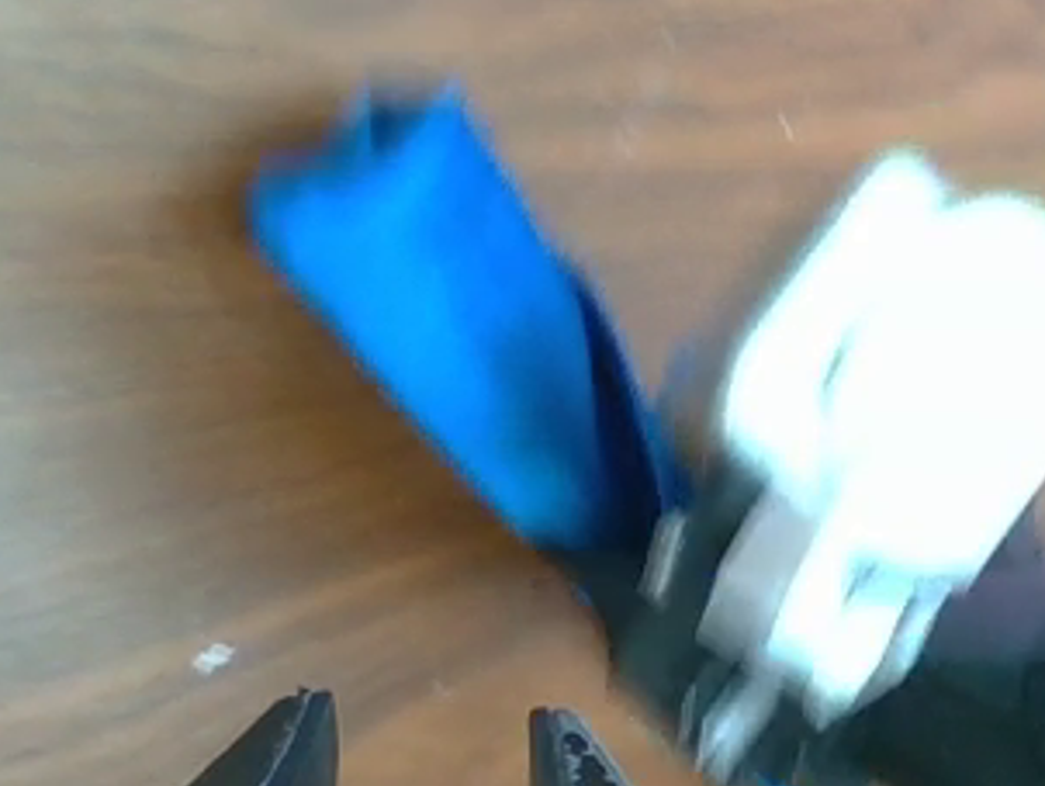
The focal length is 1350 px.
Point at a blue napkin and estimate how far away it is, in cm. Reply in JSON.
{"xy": [399, 233], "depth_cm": 25.6}
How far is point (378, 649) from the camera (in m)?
0.318
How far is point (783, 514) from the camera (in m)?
0.180
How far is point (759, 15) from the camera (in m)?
0.347
